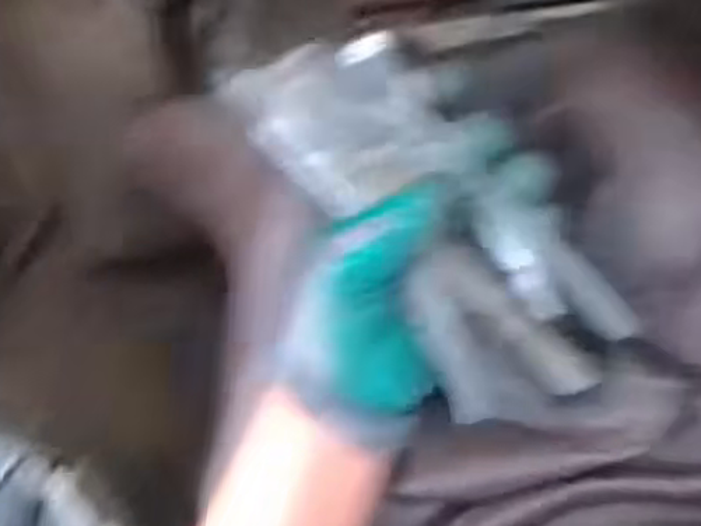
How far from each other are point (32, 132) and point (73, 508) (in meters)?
0.478

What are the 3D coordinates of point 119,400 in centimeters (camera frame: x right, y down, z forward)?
(-25.5, 15.3, 108.9)

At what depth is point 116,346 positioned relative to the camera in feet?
3.530

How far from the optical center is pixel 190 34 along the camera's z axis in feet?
3.062

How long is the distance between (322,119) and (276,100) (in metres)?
0.021

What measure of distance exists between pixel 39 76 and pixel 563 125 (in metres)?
0.700

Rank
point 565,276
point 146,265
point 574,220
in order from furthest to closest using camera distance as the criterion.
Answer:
point 146,265 > point 574,220 > point 565,276

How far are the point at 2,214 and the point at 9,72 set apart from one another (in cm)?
17.0

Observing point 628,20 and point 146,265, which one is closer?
point 628,20

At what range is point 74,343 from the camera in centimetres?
102.6

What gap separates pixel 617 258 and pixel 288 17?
58.4cm

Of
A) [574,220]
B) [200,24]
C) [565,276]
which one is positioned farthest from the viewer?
[200,24]

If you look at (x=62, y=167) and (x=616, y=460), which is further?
(x=62, y=167)

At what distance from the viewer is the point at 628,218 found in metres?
0.444

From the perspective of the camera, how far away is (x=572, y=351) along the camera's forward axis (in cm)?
40.3

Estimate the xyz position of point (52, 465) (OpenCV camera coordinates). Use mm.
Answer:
(-189, 129, 628)

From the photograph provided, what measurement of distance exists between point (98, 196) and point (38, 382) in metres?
0.197

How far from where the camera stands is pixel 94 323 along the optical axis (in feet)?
3.439

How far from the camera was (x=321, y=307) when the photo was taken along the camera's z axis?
401 mm

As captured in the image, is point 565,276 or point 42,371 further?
point 42,371

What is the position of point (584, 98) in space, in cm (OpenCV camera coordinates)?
(11.1, -7.8, 45.7)

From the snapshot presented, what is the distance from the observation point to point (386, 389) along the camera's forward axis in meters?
0.415

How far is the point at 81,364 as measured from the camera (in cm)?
104.5
